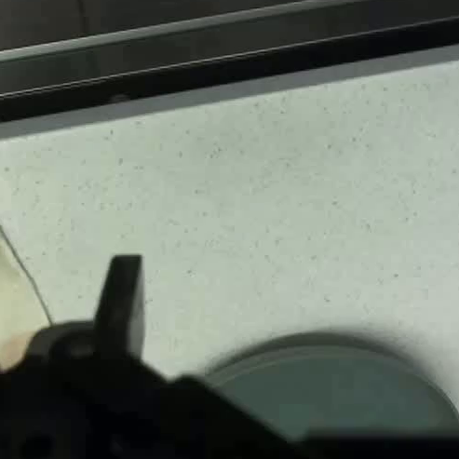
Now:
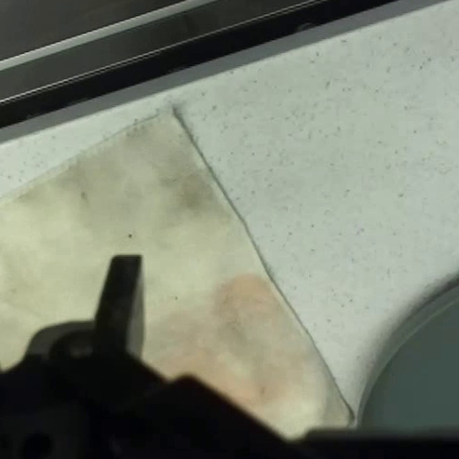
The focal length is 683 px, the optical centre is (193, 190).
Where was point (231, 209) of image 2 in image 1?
[20, 268]
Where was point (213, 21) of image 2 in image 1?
[34, 78]
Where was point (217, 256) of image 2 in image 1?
[4, 311]
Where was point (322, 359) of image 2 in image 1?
hidden
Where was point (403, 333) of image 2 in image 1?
hidden
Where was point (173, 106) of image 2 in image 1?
out of view
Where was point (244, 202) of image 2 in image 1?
[34, 262]
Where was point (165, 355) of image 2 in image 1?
out of view
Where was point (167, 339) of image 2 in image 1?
out of view
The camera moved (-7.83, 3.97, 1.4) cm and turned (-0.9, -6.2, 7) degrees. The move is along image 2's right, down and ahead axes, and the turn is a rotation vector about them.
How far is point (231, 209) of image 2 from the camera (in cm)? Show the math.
Same point in image 1: (20, 268)
Lens distortion: small
Corrected for the turn = (20, 268) rotated by (0.9, 6.2, -7) degrees = (107, 271)
Disparity in x = 107 - 231 = -124 px
Pixels from centre = 107 - 193 = -86 px
Depth = (focal length * move right - pixels from centre * move ahead) / disparity = (683 * (-7.83) - (-86) * 1.4) / (-124) = (-5347.89 - (-120.4)) / (-124) = -5227.49 / (-124) = 42.2 cm
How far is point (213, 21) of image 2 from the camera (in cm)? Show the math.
Same point in image 1: (34, 78)
Lens distortion: small
Corrected for the turn = (34, 78) rotated by (0.9, 6.2, -7) degrees = (97, 85)
Disparity in x = 97 - 213 = -116 px
Pixels from centre = 97 - 193 = -96 px
Depth = (focal length * move right - pixels from centre * move ahead) / disparity = (683 * (-7.83) - (-96) * 1.4) / (-116) = (-5347.89 - (-134.4)) / (-116) = -5213.49 / (-116) = 44.9 cm
